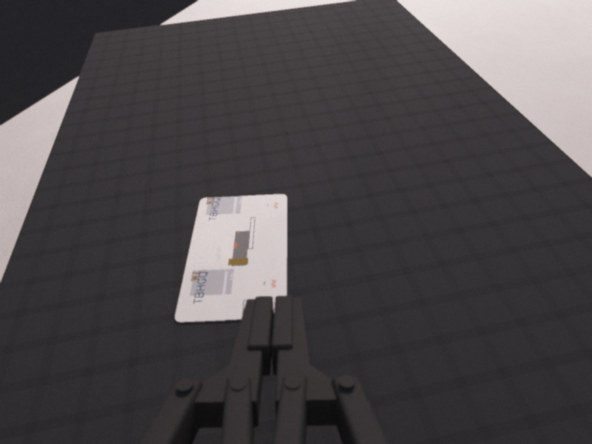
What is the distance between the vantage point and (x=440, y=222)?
226 mm

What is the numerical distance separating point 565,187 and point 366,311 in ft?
0.50

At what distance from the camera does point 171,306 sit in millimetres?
197

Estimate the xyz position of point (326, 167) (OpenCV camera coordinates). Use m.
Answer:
(0.020, -0.036, 0.265)

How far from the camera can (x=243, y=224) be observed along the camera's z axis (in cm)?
23.2

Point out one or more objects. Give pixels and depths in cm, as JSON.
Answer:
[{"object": "card", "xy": [234, 256], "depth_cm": 21.6}]

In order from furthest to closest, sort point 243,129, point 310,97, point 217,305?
point 310,97 → point 243,129 → point 217,305

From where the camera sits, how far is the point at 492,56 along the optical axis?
0.36 metres

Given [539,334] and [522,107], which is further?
[522,107]

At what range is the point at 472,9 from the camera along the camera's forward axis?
0.44 m

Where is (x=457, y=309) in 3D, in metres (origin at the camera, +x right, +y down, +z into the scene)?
(0.076, 0.041, 0.188)

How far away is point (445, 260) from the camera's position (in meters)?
0.21

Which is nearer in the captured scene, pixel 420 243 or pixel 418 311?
pixel 418 311

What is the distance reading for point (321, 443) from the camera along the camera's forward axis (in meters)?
0.15

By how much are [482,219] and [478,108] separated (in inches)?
4.69

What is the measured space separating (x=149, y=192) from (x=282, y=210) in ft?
0.29

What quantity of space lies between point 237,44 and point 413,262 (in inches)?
12.08

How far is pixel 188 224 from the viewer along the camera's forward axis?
236 mm
